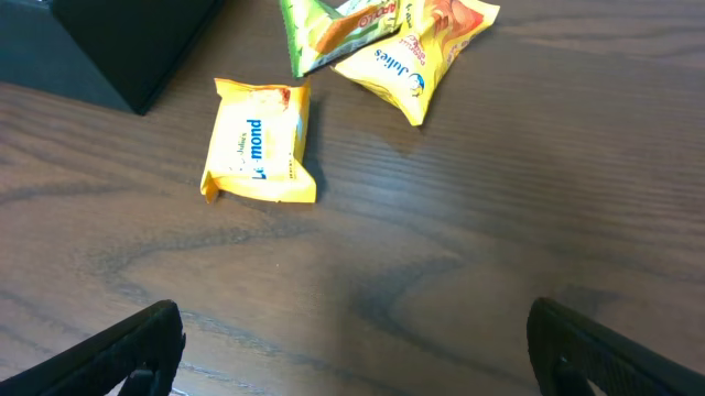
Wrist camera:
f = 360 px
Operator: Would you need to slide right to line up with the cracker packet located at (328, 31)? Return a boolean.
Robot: False
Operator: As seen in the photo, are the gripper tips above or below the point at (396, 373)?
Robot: In the photo, the gripper tips are above the point at (396, 373).
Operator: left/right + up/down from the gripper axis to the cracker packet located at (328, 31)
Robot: Move the gripper 14 mm to the left and 73 mm up.
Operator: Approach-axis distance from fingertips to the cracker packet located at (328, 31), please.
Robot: It's 178 mm.
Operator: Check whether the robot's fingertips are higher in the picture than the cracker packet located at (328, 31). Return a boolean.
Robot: False.
